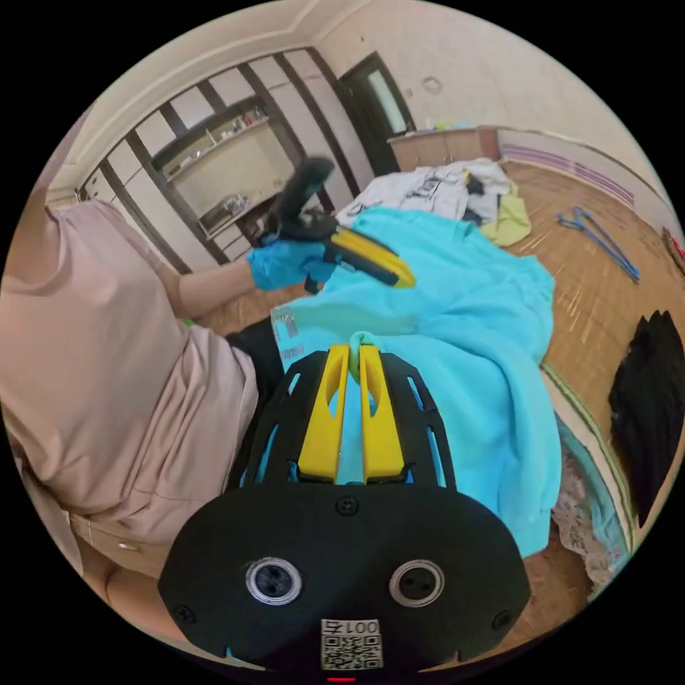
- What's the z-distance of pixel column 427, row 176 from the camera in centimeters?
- Somewhere near 61.3 cm.
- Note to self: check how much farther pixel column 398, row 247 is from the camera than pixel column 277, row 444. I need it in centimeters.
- Around 39.1 cm deeper.
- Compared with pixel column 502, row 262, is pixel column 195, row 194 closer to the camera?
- no
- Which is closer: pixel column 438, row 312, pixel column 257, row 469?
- It's pixel column 257, row 469.
